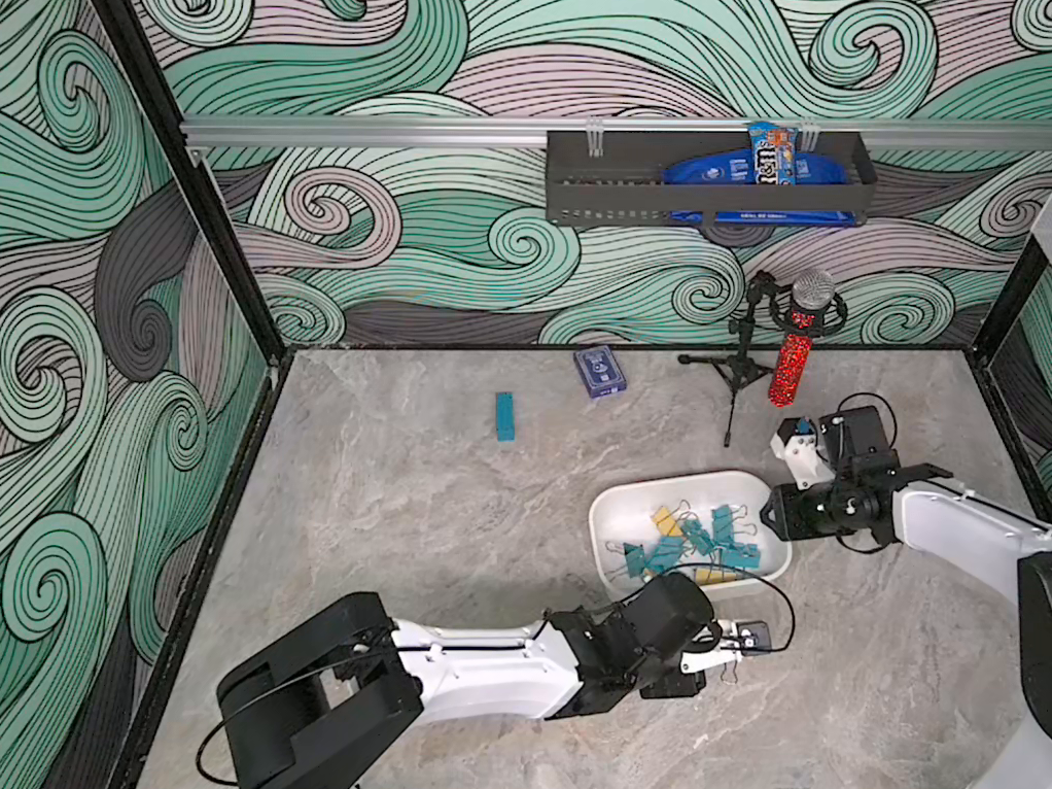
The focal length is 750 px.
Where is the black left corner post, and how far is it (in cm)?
(178, 126), 95.0 cm
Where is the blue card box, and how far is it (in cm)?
(601, 374), 118.3 cm
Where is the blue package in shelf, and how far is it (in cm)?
(721, 167), 94.7 cm
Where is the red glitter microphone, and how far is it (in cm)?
(812, 295), 92.2 cm
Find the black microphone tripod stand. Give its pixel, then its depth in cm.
(767, 303), 98.0 cm
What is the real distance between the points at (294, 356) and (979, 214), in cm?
108.6
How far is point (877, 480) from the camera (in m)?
0.713
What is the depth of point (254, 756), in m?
0.445
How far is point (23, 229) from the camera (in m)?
0.733
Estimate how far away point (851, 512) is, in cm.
71.9
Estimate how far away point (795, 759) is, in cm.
82.9
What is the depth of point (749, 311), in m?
1.038
